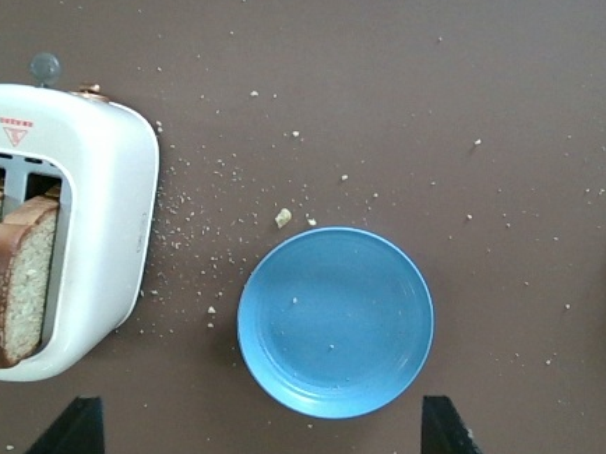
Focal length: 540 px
Input: To centre the toaster in the frame, would a left or right pan of the camera help?
Output: left
Input: If the gripper moved a little to the right in this view, would it get closer to the toaster?
Output: no
